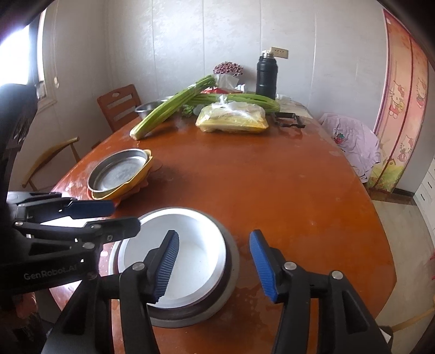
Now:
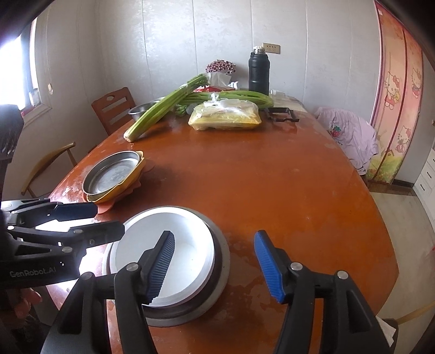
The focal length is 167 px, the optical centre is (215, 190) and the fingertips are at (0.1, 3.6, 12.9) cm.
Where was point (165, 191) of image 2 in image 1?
[172, 191]
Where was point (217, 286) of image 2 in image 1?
[226, 288]
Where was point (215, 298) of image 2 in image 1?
[224, 300]
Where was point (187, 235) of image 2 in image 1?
[196, 237]
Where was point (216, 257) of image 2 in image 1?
[227, 260]
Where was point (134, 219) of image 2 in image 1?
[143, 219]
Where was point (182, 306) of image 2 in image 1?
[192, 307]
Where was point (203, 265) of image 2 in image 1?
[214, 268]
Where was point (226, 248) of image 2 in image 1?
[235, 251]
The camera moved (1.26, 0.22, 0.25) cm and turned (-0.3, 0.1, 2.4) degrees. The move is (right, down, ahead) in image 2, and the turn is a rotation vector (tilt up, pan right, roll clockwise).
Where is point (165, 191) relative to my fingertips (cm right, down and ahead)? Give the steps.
In image 1: (172, 191)
Lens distortion: small
With the camera's turn undone = (172, 191) rotated by (0.3, -0.1, -2.4) degrees = (172, 192)
Shift in x = 172 - 165 = 7 px, too small to triangulate
Estimated depth ≈ 29.6 cm
Right of the camera ≈ -9.3 cm
Down from the camera ≈ 0.2 cm
From the fingertips = (right, down, depth) - fingertips = (-9.3, 0.2, 29.6) - (0.1, 3.6, 12.9) = (-9.4, -3.4, 16.7) cm
Between the fingers? no
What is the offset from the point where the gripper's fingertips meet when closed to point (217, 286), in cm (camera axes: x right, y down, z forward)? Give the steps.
In image 1: (226, 288)
Lens distortion: too large to triangulate
Estimated depth ≈ 13.3 cm
Right of the camera ≈ 0.1 cm
Down from the camera ≈ 8.6 cm
From the fingertips = (right, down, depth) - fingertips = (0.1, 8.6, 13.3) - (0.1, 3.6, 12.9) = (0.0, 5.0, 0.4) cm
Between the fingers? no
